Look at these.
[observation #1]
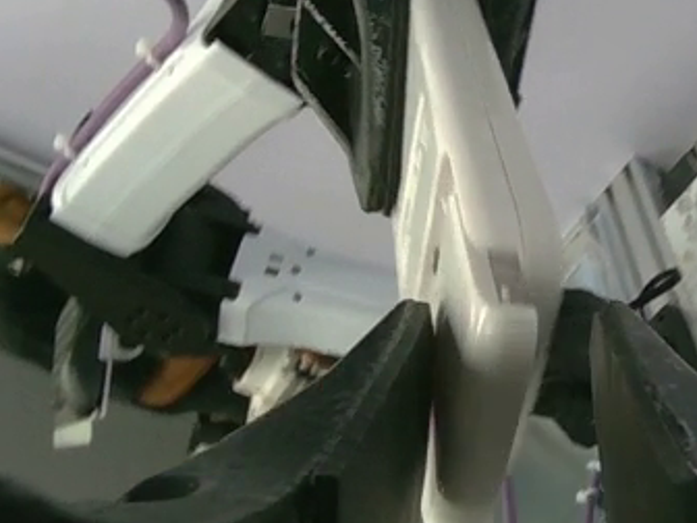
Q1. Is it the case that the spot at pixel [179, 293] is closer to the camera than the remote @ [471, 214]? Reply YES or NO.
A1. NO

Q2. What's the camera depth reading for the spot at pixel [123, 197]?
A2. 0.496 metres

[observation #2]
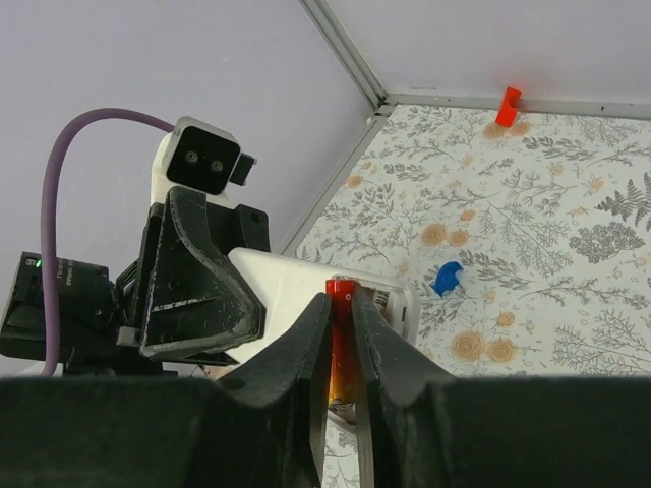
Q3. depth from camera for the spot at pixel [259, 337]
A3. 0.190 metres

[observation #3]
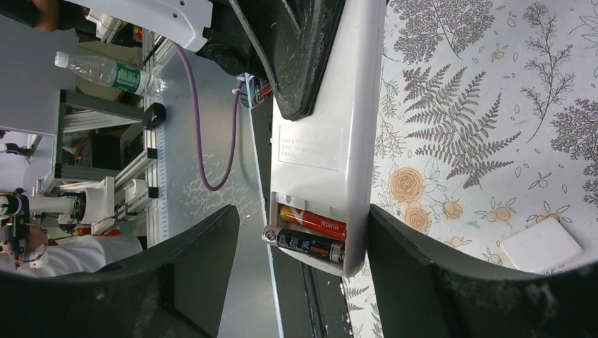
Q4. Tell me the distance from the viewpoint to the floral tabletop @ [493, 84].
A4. 0.299 metres

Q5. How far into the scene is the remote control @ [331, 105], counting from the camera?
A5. 0.127 metres

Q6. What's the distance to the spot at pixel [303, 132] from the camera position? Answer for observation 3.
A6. 0.138 metres

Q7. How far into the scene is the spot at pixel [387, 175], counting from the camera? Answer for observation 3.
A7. 0.365 metres

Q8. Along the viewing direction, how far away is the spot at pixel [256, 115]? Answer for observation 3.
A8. 0.539 metres

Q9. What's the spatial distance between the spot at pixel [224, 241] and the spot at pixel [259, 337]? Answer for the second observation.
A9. 0.106 metres

